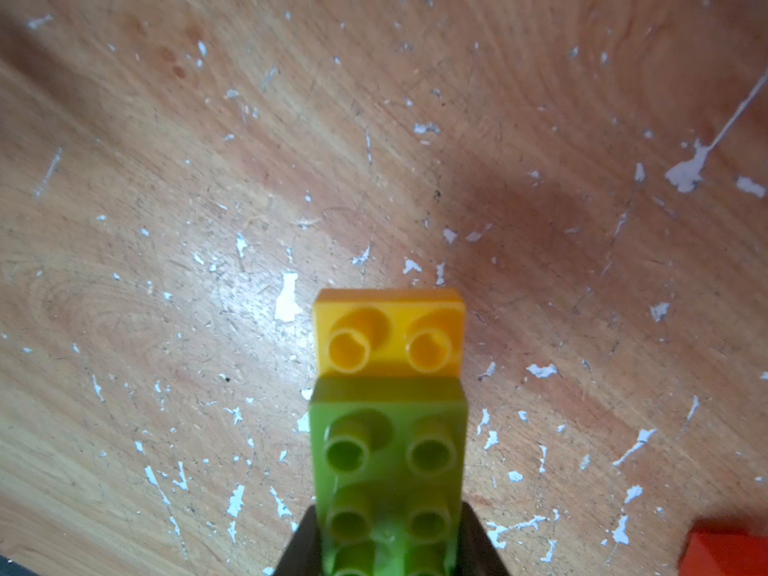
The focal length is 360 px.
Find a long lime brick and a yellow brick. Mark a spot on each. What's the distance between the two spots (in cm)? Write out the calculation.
Long lime brick: pixel (389, 484), depth: about 7.5 cm
Yellow brick: pixel (389, 332), depth: about 7.4 cm
Gap in the image plane: about 2.9 cm
Depth gap = 7.5 - 7.4 = 0.1 cm
Total distance = sqrt(gap in the image plane^2 + depth gap^2) = sqrt(2.9^2 + 0.1^2) = 2.9 cm
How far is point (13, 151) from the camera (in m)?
0.129
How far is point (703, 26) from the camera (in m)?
0.103
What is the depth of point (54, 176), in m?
0.131
